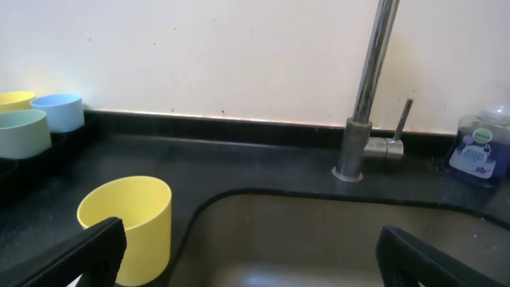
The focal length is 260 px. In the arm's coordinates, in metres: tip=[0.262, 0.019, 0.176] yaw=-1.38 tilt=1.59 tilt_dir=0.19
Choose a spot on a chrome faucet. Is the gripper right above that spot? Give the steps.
Chrome faucet: pixel (368, 88)
Going straight down, the gripper lands: below the image
Error right in the image ≈ 0.151 m
Error up in the image ≈ 0.280 m
Image right, in the arm's axes = (cos(yaw), sin(yaw)) = (cos(-1.38), sin(-1.38)) = (0.190, -0.982)
Image up, in the arm's axes = (-sin(yaw), cos(yaw)) = (0.982, 0.190)
Move = error right * image right + error up * image up = 0.151 * (0.190, -0.982) + 0.280 * (0.982, 0.190) = (0.304, -0.095) m
Target = tip + move = (0.262, 0.019) + (0.304, -0.095) = (0.566, -0.076) m
Distance to move = sqrt(0.304^2 + (-0.095)^2) = 0.318 m
Lined up (within 0.02 m)? 0.318 >= 0.02, so no
